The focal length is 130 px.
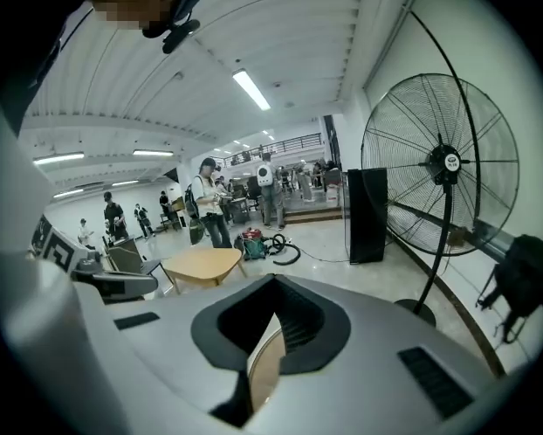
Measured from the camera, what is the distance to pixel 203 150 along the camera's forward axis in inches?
164.39

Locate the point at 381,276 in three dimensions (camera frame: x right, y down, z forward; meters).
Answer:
(1.180, 0.656, 1.111)

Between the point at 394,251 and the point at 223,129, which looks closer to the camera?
the point at 394,251

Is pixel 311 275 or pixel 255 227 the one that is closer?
pixel 311 275

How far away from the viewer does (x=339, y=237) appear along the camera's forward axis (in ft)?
7.19

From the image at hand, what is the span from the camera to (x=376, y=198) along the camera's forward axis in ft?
3.68

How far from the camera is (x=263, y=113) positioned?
2.96 m

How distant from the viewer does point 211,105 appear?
2155mm

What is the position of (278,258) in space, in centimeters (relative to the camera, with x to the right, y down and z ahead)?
(11.1, 63.3, 197.2)

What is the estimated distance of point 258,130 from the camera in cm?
354.4

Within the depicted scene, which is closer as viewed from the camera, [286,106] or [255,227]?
[286,106]

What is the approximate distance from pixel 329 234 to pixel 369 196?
134.4 cm

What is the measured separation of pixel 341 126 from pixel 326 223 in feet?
9.98

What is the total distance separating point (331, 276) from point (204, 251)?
5.043ft

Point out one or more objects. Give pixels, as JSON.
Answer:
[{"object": "standing fan", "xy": [442, 158]}]

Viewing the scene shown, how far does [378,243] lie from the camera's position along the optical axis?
1259 millimetres

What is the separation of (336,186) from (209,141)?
4.24 meters

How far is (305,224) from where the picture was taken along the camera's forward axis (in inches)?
122.31
